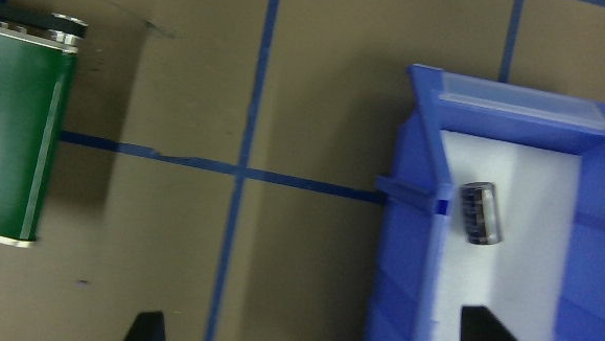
Q: Give an estimate of the overall length of the small dark cylindrical capacitor located at <478, 205>.
A: That's around 5.9 cm.
Q: Test: the small dark cylindrical capacitor located at <478, 205> width greater than 2 cm?
A: Yes.
Q: What distance separates the small dark cylindrical capacitor located at <478, 205> from the camera?
A: Around 45.3 cm.
